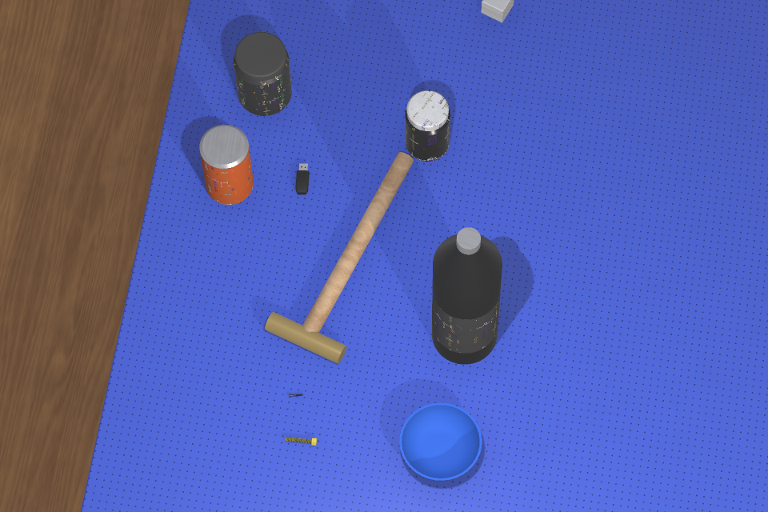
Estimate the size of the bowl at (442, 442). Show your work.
True size ≈ 10.7 cm
Edge pixels: (399, 442), (481, 442)
Size in pixels = 481 − 399 = 82 px
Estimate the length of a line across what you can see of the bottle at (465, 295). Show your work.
True size ≈ 8.6 cm
Edge pixels: (432, 295), (499, 296)
Size in pixels = √((499 − 432)² + (296 − 295)²) = 67 px
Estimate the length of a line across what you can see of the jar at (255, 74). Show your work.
True size ≈ 7.4 cm
Edge pixels: (235, 76), (289, 71)
Size in pixels = √((289 − 235)² + (76 − 71)²) = 54 px
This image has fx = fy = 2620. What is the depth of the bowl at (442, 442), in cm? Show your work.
Distance = focal length × true size / size in pixels = 2620 × 10.7 / 82 = 341.9 cm
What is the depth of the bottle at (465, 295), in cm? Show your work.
Distance = focal length × true size / size in pixels = 2620 × 8.6 / 67 = 336.3 cm
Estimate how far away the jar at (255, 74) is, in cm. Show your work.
Distance = focal length × true size / size in pixels = 2620 × 7.4 / 54 = 359.0 cm
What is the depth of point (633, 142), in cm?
364.4
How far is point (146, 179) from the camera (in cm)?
455.9
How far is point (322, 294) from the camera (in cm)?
353.0
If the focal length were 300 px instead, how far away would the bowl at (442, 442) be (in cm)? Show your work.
Distance = focal length × true size / size in pixels = 300 × 10.7 / 82 = 39.1 cm
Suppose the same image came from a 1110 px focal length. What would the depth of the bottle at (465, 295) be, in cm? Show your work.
Distance = focal length × true size / size in pixels = 1110 × 8.6 / 67 = 142.5 cm
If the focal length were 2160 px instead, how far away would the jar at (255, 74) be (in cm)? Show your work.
Distance = focal length × true size / size in pixels = 2160 × 7.4 / 54 = 296.0 cm
